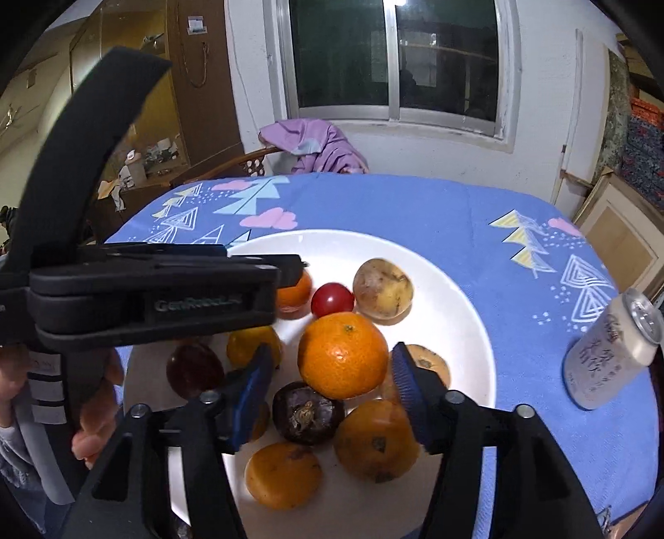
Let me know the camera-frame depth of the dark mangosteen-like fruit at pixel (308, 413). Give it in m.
0.124
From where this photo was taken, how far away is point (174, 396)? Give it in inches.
5.8
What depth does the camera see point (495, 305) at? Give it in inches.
8.0
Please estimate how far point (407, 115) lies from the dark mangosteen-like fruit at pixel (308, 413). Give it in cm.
129.5
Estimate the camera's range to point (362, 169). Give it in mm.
691
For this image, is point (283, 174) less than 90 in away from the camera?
Yes.
